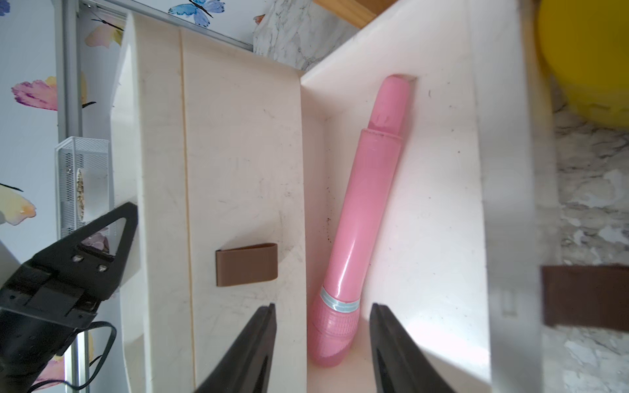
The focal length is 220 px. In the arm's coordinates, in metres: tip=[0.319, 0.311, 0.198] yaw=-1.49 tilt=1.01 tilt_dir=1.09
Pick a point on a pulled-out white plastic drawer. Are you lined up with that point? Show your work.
Pulled-out white plastic drawer: at (439, 221)
Spot straight below the gripper: (438, 271)
Gap right in the image ≈ 0.001 m
Gap up in the image ≈ 0.034 m
Image right, in the arm's axes = (cos(yaw), sin(yaw)) = (cos(-1.49), sin(-1.49)) = (0.081, -0.997)
Image up, in the arm's axes = (-sin(yaw), cos(yaw)) = (0.997, 0.081)
Move = gap right × image right + gap up × image up = 0.001 × (0.081, -0.997) + 0.034 × (0.997, 0.081) = (0.034, 0.002) m
New position = tip + move = (0.319, 0.311) + (0.034, 0.002) = (0.353, 0.313) m
Length of the move = √(0.034² + 0.002²) = 0.034 m
Lined up (within 0.02 m)? 0.034 ≥ 0.02, so no
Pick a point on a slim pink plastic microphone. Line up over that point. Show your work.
Slim pink plastic microphone: at (363, 204)
Spot straight below the gripper: (438, 271)
Gap right in the image ≈ -0.042 m
Gap up in the image ≈ 0.044 m
Image right, in the arm's axes = (cos(yaw), sin(yaw)) = (cos(-1.49), sin(-1.49)) = (0.081, -0.997)
Image up, in the arm's axes = (-sin(yaw), cos(yaw)) = (0.997, 0.081)
Move = gap right × image right + gap up × image up = -0.042 × (0.081, -0.997) + 0.044 × (0.997, 0.081) = (0.040, 0.045) m
New position = tip + move = (0.319, 0.311) + (0.040, 0.045) = (0.359, 0.356) m
Length of the move = √(0.040² + 0.045²) = 0.060 m
Lined up before the move (within 0.02 m)? 0.060 ≥ 0.02, so no
